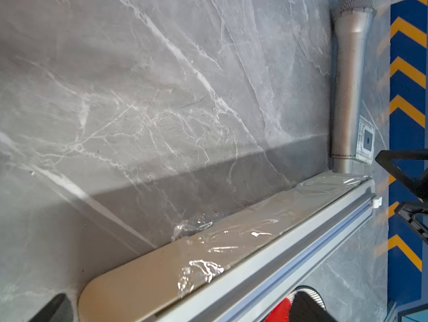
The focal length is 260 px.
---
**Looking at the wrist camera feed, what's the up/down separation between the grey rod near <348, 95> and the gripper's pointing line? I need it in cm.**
up 0.4

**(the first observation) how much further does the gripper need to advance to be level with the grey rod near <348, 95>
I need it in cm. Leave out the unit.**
29.4

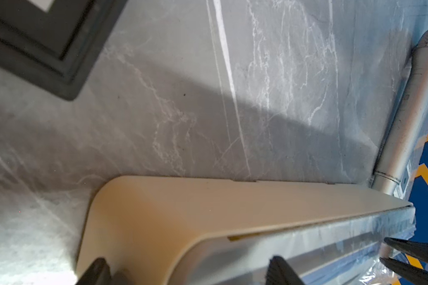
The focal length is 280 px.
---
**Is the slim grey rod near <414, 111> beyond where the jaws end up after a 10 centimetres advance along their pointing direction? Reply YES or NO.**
YES.

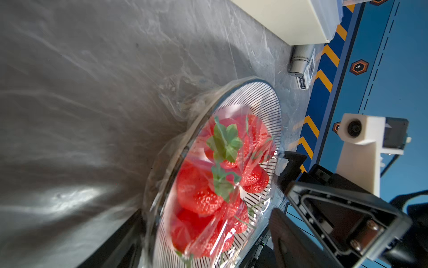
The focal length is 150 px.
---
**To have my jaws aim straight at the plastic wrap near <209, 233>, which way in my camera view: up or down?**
down

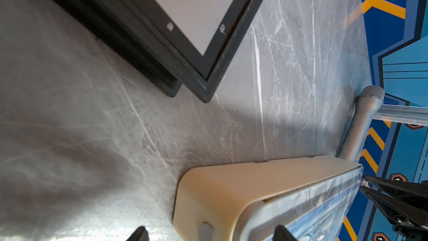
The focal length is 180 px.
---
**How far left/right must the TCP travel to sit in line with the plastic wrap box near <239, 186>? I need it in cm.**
right 1.7

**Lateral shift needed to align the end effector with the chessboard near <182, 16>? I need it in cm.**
left 1.2

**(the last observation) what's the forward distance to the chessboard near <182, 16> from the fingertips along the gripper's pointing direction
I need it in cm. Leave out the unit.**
2.4

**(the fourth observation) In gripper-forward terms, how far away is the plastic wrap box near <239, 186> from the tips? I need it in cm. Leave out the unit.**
2.6

